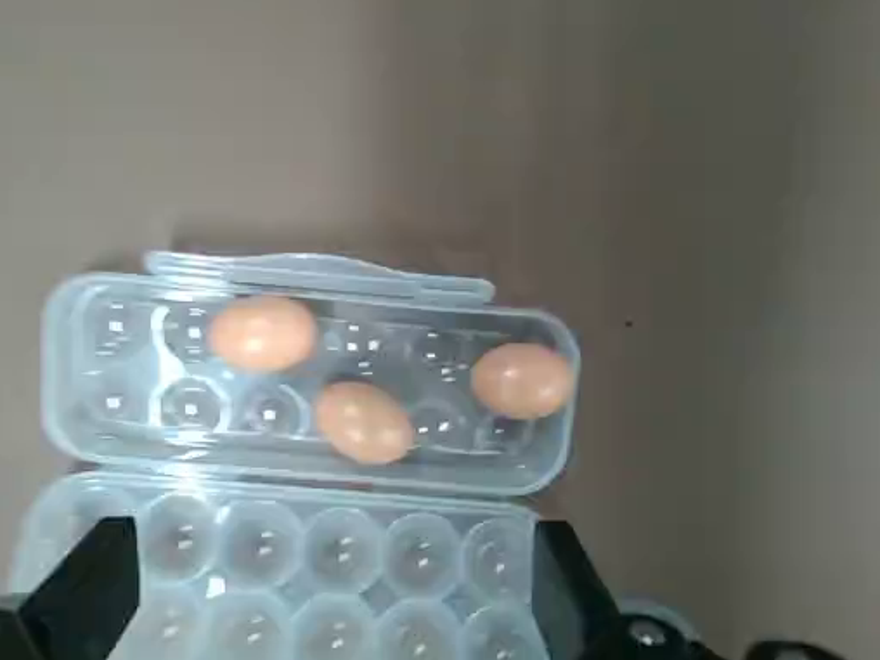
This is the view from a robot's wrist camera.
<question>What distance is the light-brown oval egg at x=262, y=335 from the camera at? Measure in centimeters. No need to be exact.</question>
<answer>I'd say 36cm.</answer>
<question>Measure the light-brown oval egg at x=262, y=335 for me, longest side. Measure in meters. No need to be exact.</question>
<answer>About 0.06m, I think.</answer>
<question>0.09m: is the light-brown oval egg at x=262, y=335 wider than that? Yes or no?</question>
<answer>no</answer>
